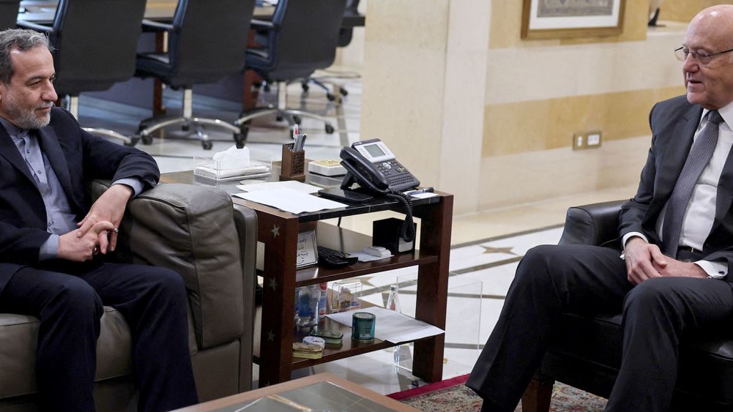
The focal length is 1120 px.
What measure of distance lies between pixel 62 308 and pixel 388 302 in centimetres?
140

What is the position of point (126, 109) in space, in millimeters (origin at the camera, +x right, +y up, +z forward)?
(-1760, 708, 8193)

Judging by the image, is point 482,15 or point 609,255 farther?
point 482,15

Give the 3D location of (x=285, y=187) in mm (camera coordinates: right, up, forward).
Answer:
(-244, 56, 3391)

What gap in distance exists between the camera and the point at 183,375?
2.73 m

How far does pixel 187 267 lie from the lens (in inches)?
113

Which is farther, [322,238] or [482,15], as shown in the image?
[482,15]

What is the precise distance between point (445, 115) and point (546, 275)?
272 centimetres

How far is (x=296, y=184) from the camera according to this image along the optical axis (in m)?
3.46

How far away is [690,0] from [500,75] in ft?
8.09

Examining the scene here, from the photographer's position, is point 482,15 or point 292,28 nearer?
point 482,15

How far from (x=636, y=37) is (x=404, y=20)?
5.26 feet

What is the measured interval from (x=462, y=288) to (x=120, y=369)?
1.29m

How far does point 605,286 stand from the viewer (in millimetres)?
2910

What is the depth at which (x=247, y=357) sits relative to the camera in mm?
3050

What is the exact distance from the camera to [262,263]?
340cm

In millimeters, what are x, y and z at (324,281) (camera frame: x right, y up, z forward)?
(-120, -216, 3203)

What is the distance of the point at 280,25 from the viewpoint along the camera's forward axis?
23.3 ft

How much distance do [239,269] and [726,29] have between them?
1436 millimetres

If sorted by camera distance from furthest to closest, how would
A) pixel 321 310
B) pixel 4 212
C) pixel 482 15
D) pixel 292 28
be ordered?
pixel 292 28
pixel 482 15
pixel 321 310
pixel 4 212

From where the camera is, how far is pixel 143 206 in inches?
115

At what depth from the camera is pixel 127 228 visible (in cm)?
297

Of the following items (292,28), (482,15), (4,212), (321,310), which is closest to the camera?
(4,212)
